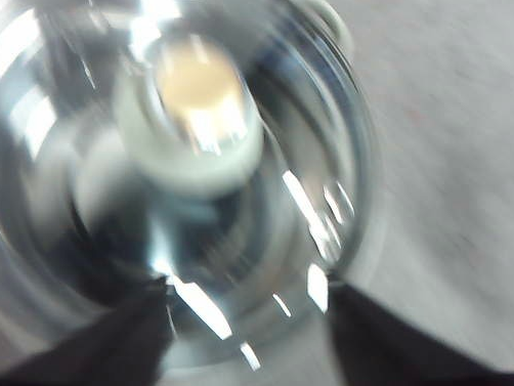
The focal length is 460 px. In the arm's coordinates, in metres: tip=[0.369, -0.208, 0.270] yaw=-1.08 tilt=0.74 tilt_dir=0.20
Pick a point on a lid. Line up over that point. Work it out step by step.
Lid: pixel (66, 152)
Spot straight below the gripper: (183, 332)
Gap right in the image ≈ -0.075 m
Gap up in the image ≈ 0.109 m
Image right, in the arm's axes = (cos(yaw), sin(yaw)) = (cos(-1.08), sin(-1.08)) = (0.471, -0.882)
Image up, in the arm's axes = (-sin(yaw), cos(yaw)) = (0.882, 0.471)
Move = gap right * image right + gap up * image up = -0.075 * (0.471, -0.882) + 0.109 * (0.882, 0.471) = (0.061, 0.117) m
Target = tip + move = (0.369, -0.208) + (0.061, 0.117) = (0.430, -0.091) m
Distance to move = sqrt(0.061^2 + 0.117^2) = 0.132 m
Lined up before the move (within 0.02 m)? 0.132 >= 0.02, so no
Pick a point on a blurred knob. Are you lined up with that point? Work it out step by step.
Blurred knob: pixel (194, 121)
Spot straight below the gripper: (183, 332)
Gap right in the image ≈ -0.010 m, ignoring height (the point only appears right of the landing spot because of the viewpoint)
Gap up in the image ≈ 0.083 m
Image right, in the arm's axes = (cos(yaw), sin(yaw)) = (cos(-1.08), sin(-1.08)) = (0.471, -0.882)
Image up, in the arm's axes = (-sin(yaw), cos(yaw)) = (0.882, 0.471)
Move = gap right * image right + gap up * image up = -0.010 * (0.471, -0.882) + 0.083 * (0.882, 0.471) = (0.068, 0.048) m
Target = tip + move = (0.369, -0.208) + (0.068, 0.048) = (0.437, -0.160) m
Distance to move = sqrt(0.068^2 + 0.048^2) = 0.083 m
Lined up (within 0.02 m)? 0.083 >= 0.02, so no
